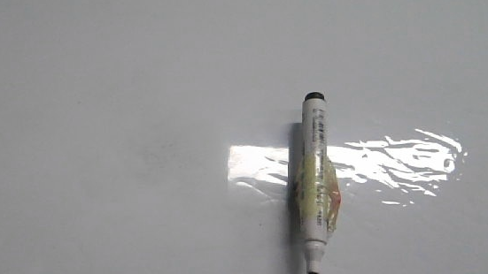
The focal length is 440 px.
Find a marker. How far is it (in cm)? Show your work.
Pixel: (313, 201)
Edge pixels: (299, 189), (326, 189)
Size in pixels = 326 - 299 = 27 px
True size ≈ 1.6 cm
Depth = focal length × true size / size in pixels = 440 × 1.6 / 27 = 26.1 cm
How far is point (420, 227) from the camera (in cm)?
28.7
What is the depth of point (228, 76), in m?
0.32
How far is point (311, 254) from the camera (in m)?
0.25
